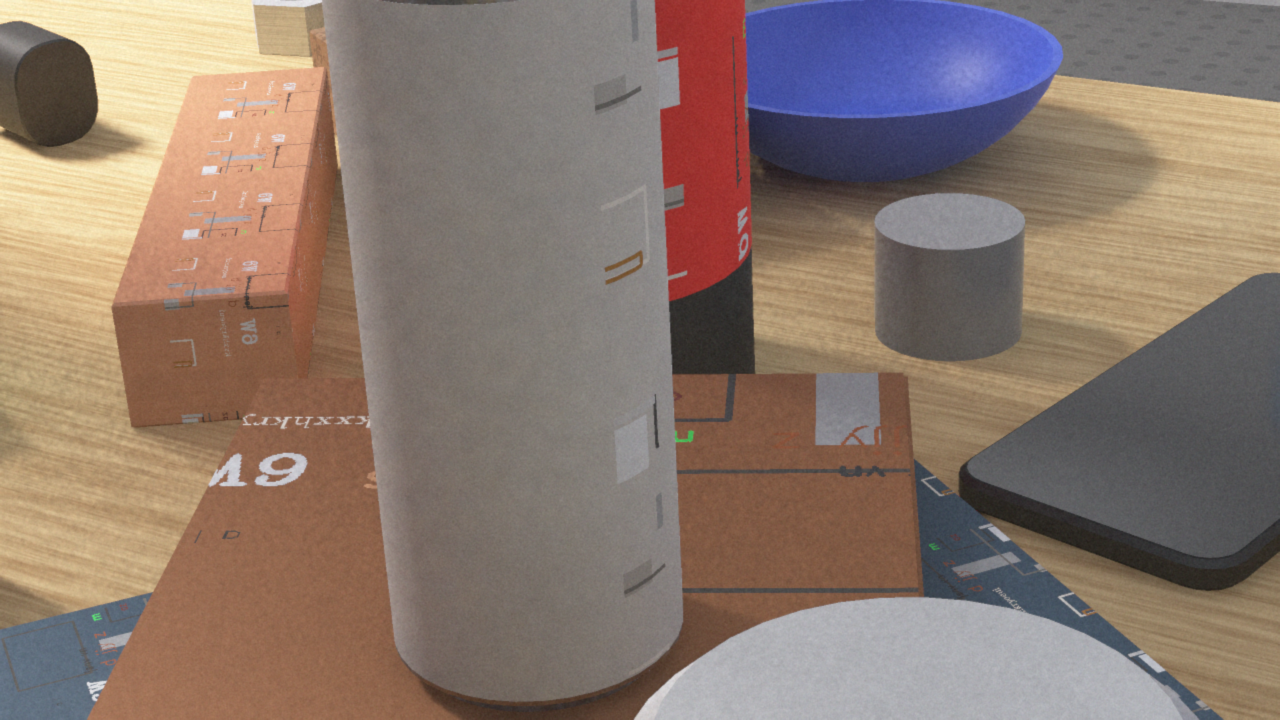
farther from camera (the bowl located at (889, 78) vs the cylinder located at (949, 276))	the bowl
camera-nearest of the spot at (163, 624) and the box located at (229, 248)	the spot at (163, 624)
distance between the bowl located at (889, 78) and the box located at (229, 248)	278 millimeters
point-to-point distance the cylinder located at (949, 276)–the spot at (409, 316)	262 millimeters
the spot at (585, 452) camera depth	363 millimeters
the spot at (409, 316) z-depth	355 millimeters
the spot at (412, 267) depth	350 millimeters
